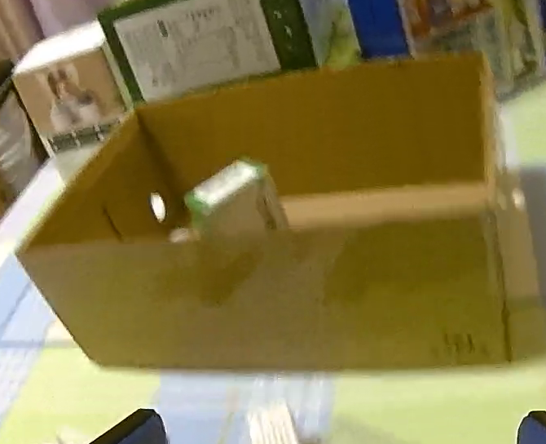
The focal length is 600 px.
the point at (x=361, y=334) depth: 0.382 meters
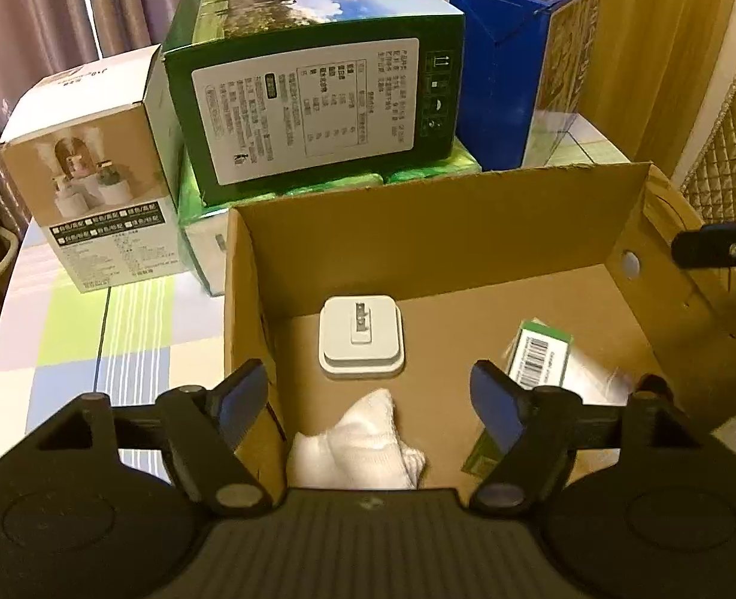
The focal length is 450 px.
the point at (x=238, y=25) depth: 0.240 meters
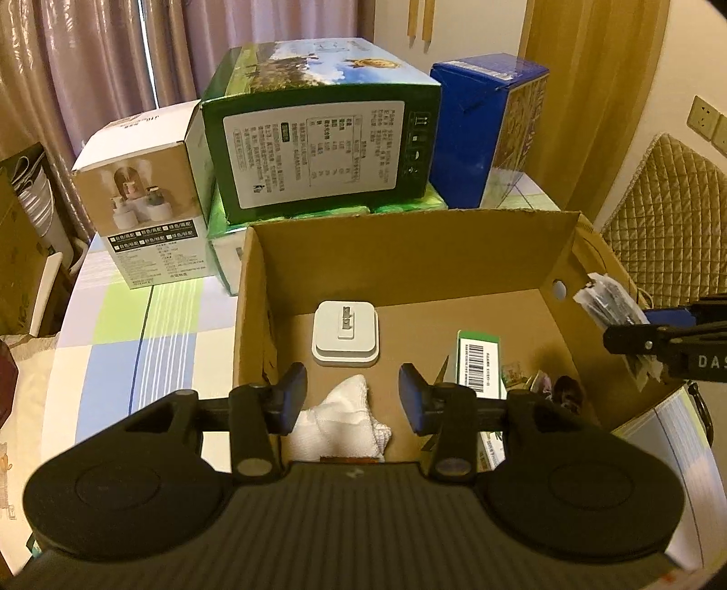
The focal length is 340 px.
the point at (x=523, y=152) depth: 0.491 meters
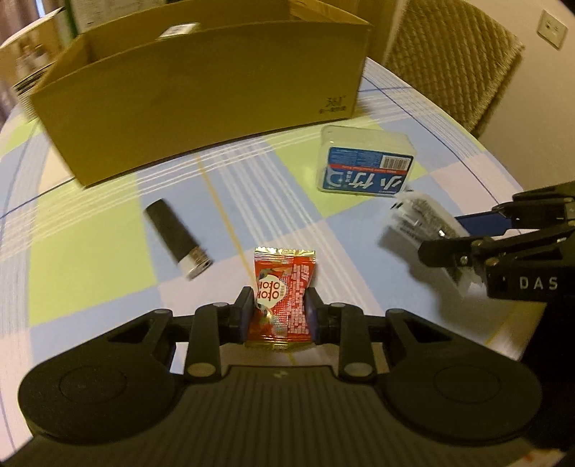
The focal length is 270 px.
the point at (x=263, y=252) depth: 0.179 meters
